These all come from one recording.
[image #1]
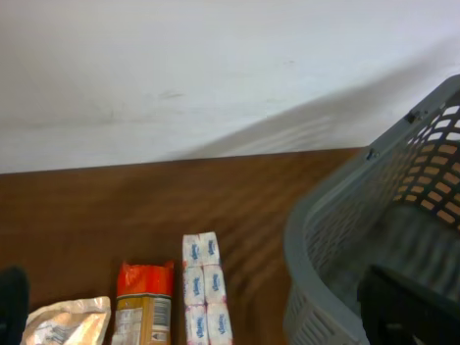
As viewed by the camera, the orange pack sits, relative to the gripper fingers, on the left.
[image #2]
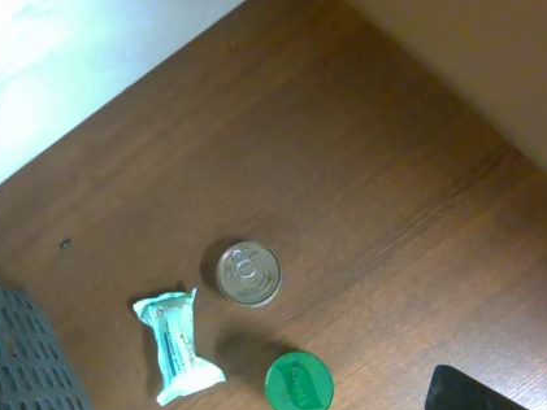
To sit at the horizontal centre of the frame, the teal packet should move right.
